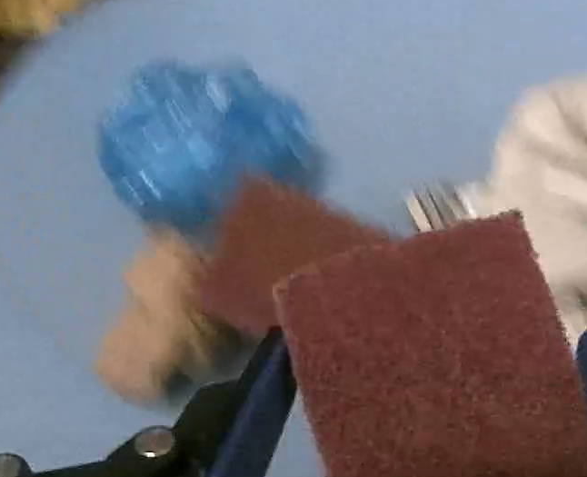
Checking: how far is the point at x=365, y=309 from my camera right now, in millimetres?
around 113 millimetres
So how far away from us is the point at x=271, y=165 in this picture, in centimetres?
around 23.9 centimetres
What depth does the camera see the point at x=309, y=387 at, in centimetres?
around 10.9 centimetres
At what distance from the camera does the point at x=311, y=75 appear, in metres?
around 0.337 metres
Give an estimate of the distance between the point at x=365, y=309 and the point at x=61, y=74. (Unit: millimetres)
around 369 millimetres
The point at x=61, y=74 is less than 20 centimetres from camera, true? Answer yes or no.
no
